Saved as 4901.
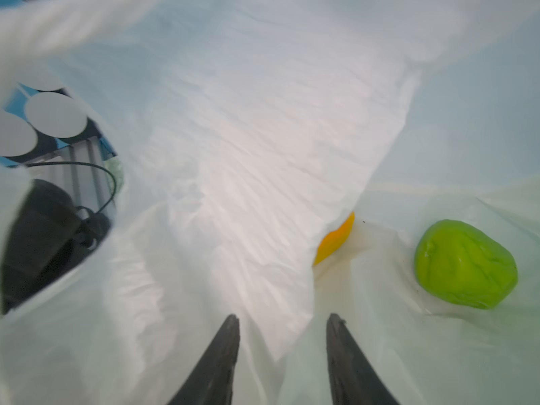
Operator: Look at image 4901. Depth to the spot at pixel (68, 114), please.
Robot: I'd say 17 inches.
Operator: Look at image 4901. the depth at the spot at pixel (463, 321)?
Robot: Roughly 8 inches from the viewpoint.
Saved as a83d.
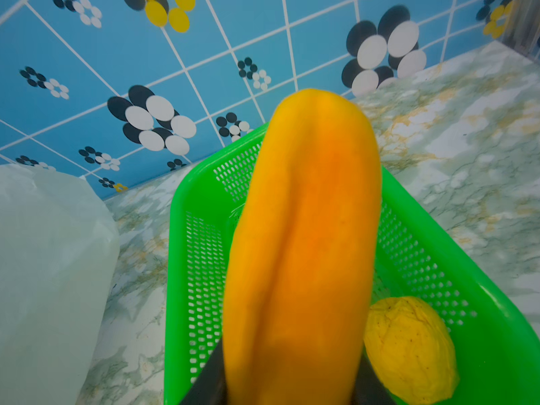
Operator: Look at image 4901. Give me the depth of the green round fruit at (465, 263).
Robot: About 8 inches from the camera.
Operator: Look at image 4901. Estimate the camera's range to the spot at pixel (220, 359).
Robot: I'd estimate 3 inches.
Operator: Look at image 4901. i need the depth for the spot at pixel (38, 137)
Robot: The camera is 17 inches from the spot at pixel (38, 137).
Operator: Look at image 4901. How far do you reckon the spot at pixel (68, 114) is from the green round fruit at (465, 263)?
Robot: 25 inches or so.
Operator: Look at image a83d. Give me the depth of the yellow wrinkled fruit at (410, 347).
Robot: Estimated at 7 inches.
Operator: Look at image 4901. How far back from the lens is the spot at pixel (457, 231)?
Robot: It's about 8 inches away.
